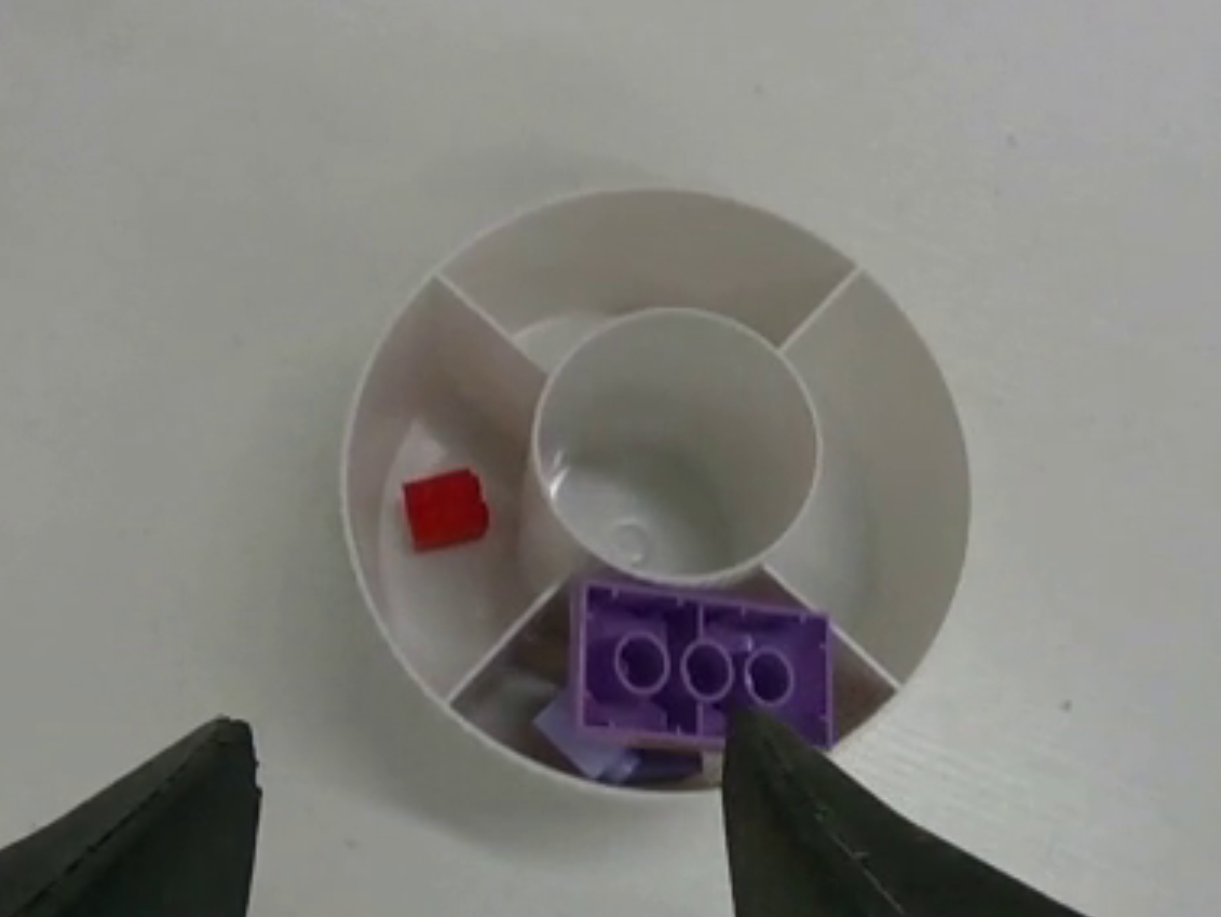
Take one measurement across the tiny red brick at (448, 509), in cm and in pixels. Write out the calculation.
True size ≈ 2.2 cm
Opposite edges: (405, 520), (484, 500)
Size in pixels = √((484 − 405)² + (520 − 500)²) = 81 px
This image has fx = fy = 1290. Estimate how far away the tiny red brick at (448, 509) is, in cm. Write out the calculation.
Depth = focal length × true size / size in pixels = 1290 × 2.2 / 81 = 35.0 cm
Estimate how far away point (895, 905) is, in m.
0.088
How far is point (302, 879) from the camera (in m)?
0.365
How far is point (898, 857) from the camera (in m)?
0.097
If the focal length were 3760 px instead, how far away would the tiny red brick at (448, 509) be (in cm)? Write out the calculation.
Depth = focal length × true size / size in pixels = 3760 × 2.2 / 81 = 102.1 cm
